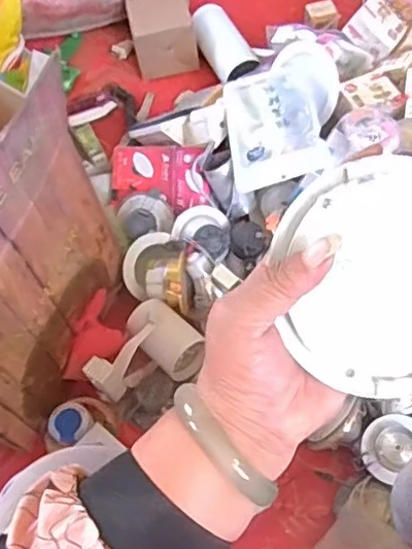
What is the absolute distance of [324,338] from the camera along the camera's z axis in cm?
28.4

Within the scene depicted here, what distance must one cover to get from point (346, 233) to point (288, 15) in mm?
1116

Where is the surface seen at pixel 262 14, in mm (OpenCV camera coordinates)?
(117, -529, 1275)

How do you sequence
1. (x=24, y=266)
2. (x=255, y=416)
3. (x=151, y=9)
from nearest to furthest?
(x=255, y=416)
(x=24, y=266)
(x=151, y=9)

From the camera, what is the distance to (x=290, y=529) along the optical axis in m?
0.766

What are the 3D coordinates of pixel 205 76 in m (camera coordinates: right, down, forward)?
(0.001, -0.383, 1.211)

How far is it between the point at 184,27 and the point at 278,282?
0.975m

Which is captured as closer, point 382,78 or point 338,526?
point 338,526

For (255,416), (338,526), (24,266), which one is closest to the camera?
(255,416)

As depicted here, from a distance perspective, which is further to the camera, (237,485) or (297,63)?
(297,63)

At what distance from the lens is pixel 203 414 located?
300 mm

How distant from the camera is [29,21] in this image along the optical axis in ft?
3.867

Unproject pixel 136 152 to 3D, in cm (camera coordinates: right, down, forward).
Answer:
(-11.1, -19.4, 100.2)

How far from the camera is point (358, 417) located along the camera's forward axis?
79.1 centimetres

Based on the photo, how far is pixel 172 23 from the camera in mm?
1127

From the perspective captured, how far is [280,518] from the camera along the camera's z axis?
0.777 m

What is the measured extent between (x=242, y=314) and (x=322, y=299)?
0.132 ft

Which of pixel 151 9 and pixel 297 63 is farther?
pixel 151 9

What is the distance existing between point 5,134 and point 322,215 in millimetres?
351

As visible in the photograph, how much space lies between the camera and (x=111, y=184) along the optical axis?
1007 millimetres

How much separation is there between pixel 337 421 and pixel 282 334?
1.695 ft

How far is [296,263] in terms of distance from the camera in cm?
26.8

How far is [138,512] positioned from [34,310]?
44.7 cm
